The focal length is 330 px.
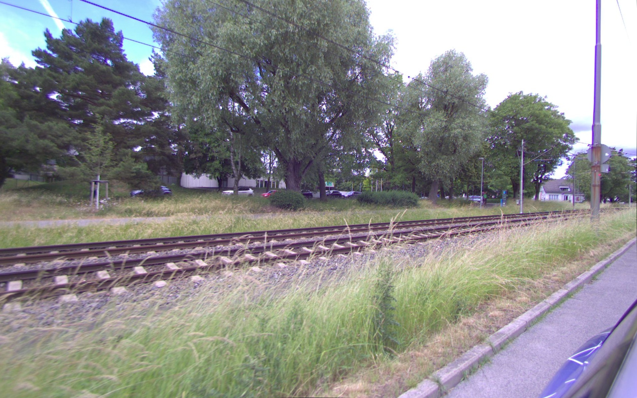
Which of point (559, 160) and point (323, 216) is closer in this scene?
point (323, 216)

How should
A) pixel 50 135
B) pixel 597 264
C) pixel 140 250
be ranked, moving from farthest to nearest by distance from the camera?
pixel 50 135 > pixel 140 250 > pixel 597 264

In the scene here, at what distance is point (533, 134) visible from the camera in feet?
145

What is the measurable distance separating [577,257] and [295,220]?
42.9 feet

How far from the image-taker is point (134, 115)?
25.2 m

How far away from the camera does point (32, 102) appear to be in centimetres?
2486

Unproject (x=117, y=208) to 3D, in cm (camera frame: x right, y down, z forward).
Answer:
(-1111, 70, 1863)

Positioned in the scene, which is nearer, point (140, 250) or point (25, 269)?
point (25, 269)

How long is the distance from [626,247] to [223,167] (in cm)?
4215

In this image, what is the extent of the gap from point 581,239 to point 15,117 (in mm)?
32459

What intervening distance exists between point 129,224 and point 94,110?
1319 cm

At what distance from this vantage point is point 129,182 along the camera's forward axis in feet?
76.4

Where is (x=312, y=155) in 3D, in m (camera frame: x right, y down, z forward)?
(-0.12, -2.76, 23.70)

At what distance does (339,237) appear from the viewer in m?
11.2

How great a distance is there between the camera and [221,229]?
1454 cm

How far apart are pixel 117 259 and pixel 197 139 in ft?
132

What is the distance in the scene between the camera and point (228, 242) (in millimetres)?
10385

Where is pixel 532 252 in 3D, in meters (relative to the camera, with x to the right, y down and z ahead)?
(4.34, 1.09, 6.54)

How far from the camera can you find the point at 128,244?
9.99m

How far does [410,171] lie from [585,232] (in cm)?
4527

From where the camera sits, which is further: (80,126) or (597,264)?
(80,126)

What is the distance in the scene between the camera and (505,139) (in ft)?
161

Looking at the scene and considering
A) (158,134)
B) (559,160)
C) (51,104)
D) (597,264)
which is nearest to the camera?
(597,264)
